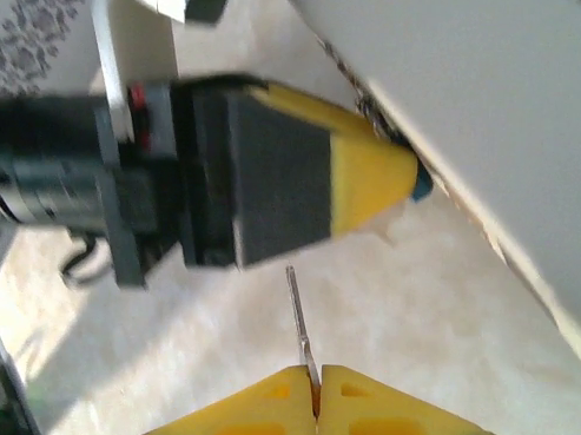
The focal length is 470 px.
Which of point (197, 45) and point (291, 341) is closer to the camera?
point (291, 341)

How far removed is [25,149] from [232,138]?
82 millimetres

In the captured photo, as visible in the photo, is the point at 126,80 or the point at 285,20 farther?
the point at 285,20

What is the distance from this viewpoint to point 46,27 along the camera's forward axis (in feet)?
2.102

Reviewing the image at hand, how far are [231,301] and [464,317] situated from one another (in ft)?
0.505

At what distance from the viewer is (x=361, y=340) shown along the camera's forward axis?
0.231m

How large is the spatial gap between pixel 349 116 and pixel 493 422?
5.30 inches

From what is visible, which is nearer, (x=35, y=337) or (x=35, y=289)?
(x=35, y=337)

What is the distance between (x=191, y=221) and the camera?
0.533 feet

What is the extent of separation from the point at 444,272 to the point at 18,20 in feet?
2.152

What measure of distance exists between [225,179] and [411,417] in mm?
105

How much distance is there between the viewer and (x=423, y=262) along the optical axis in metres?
0.222

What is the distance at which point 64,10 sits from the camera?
64.8 centimetres

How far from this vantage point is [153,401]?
1.052 feet

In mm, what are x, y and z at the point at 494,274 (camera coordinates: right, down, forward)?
(89, 25, 198)

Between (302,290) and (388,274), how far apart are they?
56 millimetres

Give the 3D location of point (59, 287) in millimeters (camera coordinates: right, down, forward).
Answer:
(-235, 71, 480)

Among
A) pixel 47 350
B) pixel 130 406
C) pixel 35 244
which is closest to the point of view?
pixel 130 406

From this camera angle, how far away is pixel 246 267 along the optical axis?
6.38 inches

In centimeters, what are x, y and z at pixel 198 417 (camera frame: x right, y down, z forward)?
(-1.4, 3.1, 7.2)

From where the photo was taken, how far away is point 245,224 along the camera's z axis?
6.13 inches

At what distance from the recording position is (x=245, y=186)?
0.151m

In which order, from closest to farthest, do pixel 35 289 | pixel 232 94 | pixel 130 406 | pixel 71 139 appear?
pixel 232 94, pixel 71 139, pixel 130 406, pixel 35 289
